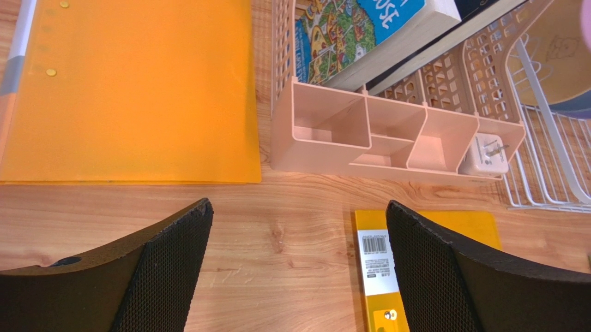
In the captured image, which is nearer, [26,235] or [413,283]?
[413,283]

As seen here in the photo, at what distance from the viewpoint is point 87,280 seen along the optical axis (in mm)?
62

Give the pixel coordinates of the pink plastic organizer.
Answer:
[389, 138]

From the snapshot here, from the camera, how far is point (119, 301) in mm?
74

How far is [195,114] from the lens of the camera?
1.114ft

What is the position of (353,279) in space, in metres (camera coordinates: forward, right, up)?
(0.345, 0.063, -0.127)

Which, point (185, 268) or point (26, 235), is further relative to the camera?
point (26, 235)

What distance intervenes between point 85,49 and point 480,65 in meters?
0.536

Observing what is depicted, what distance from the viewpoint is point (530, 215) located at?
1.554 ft

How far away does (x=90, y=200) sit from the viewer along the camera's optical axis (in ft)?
0.928

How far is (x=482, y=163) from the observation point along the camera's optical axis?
388 millimetres

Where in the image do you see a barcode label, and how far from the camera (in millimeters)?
(375, 248), 343 millimeters

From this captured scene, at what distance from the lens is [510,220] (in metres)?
0.455

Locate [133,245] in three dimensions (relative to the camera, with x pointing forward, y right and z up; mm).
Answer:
(88, -49, -23)

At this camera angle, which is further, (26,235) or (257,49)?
(257,49)

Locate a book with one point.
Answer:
(361, 27)

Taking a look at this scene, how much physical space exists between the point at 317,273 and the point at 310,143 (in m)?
0.149

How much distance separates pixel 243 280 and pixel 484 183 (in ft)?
1.179

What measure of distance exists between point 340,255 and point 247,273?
0.357 ft

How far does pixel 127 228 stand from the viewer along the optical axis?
0.286 meters

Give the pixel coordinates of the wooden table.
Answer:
(278, 242)
